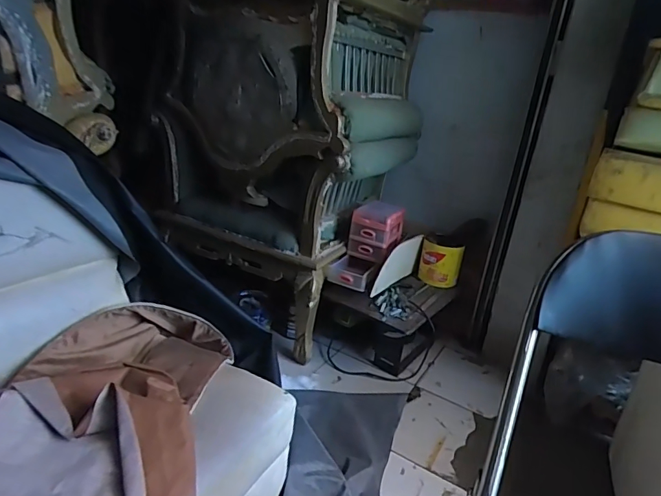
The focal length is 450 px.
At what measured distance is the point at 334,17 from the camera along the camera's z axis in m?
1.162

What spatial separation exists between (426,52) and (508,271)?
0.823 m

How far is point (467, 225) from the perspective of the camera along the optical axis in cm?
159.5

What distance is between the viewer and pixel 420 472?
43.99 inches

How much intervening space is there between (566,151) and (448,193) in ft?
1.413

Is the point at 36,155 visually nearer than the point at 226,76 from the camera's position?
Yes

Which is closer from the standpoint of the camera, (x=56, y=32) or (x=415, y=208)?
(x=56, y=32)

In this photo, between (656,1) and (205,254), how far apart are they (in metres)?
1.461

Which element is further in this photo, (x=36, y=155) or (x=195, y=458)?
(x=36, y=155)

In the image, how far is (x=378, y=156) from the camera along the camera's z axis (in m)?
1.368

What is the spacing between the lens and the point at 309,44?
119.4 cm

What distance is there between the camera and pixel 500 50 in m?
1.485

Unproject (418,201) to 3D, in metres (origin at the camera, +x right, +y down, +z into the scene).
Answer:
(0.336, -0.175, 1.669)

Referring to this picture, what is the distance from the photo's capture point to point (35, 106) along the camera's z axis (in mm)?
1221

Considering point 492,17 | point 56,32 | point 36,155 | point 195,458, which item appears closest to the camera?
point 195,458

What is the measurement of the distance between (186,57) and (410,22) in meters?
0.742

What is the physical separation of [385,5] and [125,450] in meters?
1.308

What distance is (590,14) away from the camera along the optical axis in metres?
1.148

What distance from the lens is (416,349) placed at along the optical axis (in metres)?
1.580

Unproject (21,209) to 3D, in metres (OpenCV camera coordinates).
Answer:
(-0.594, -0.074, 0.916)

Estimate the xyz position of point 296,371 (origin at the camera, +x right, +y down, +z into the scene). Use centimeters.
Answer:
(-10.2, 38.6, 141.5)

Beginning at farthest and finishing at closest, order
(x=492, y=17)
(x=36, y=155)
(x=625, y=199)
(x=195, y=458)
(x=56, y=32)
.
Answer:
(x=492, y=17) → (x=56, y=32) → (x=625, y=199) → (x=36, y=155) → (x=195, y=458)

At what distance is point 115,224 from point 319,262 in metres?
0.564
